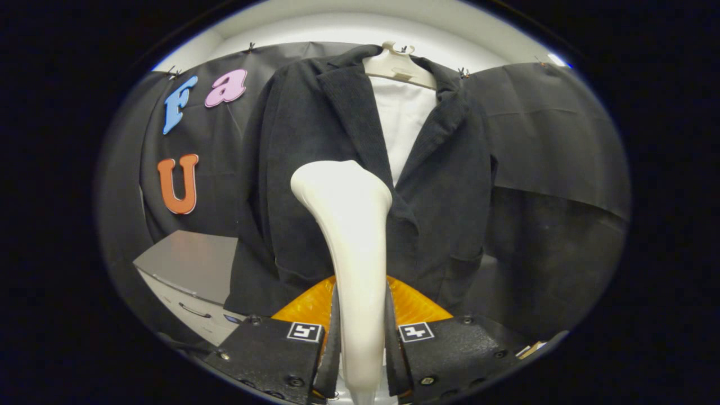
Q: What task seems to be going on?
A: Apparently steaming a hanging jacket
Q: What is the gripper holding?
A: A cream-white object, likely a garment steamer
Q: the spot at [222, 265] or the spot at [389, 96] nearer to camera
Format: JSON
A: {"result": "spot at [389, 96]"}
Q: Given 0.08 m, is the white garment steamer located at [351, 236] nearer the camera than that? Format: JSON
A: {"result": false}
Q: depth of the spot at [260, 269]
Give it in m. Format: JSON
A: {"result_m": 0.277}
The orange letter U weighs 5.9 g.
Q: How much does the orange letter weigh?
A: 5.9 g
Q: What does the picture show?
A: A gripper holds a cream-white handheld object in front of a dark jacket on a hanger, with colourful letters on a black cloth backdrop.
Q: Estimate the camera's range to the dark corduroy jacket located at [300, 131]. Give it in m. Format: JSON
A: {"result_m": 0.184}
